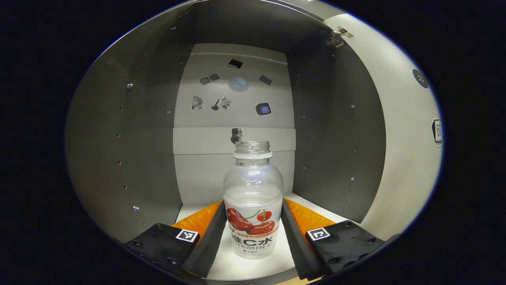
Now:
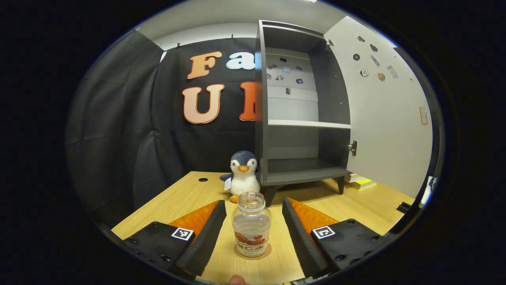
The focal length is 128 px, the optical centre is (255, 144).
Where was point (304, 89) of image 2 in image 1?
[272, 124]
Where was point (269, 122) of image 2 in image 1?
moved
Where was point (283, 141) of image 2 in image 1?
hidden
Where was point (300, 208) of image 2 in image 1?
on the gripper
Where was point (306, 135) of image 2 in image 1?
hidden
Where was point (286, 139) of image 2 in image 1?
hidden
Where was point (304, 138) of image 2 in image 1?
hidden
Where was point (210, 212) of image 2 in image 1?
on the gripper
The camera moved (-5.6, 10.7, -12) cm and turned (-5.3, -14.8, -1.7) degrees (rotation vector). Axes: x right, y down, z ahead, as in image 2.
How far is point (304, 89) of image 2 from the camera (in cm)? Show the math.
Same point in image 1: (272, 124)
Lens distortion: too large to triangulate
Depth ≈ 25.6 cm
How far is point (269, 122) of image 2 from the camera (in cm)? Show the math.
Same point in image 1: it moved, so can't triangulate
Depth ≈ 14.8 cm
